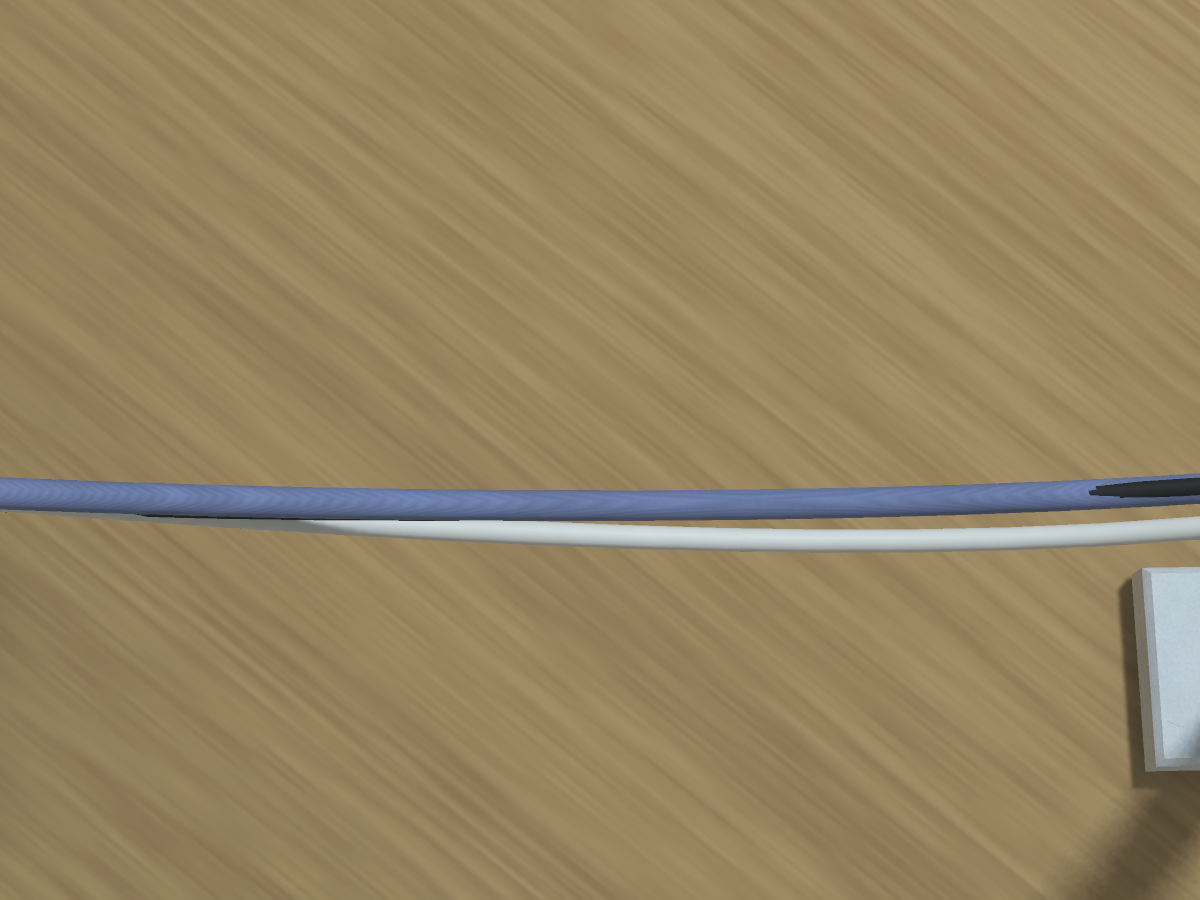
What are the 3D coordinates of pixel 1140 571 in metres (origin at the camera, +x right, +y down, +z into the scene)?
(0.151, 0.034, 0.874)

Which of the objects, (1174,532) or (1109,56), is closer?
(1174,532)

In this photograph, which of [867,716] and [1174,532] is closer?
[1174,532]

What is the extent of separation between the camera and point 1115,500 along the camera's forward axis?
624 mm

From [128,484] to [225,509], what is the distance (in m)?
0.02

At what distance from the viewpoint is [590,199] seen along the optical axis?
89.4cm

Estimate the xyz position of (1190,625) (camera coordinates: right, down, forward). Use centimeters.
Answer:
(16.3, 4.9, 86.8)

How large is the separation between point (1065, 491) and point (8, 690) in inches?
13.48

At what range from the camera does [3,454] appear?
0.86 m

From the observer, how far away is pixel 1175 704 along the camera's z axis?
2.831 ft

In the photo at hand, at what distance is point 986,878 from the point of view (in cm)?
86.3

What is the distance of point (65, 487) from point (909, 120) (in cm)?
38.3

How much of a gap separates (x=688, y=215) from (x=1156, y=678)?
0.608 ft

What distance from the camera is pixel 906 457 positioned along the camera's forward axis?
886 millimetres

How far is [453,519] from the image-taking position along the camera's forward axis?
614 mm

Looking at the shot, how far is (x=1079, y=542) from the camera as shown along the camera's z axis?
668 millimetres

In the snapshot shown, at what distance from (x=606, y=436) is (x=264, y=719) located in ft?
0.41

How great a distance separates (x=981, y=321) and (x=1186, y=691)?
12.1cm

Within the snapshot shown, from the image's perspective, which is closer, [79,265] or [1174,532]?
[1174,532]

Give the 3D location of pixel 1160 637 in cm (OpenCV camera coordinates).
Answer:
(15.5, 5.2, 86.7)

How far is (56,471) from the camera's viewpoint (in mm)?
862
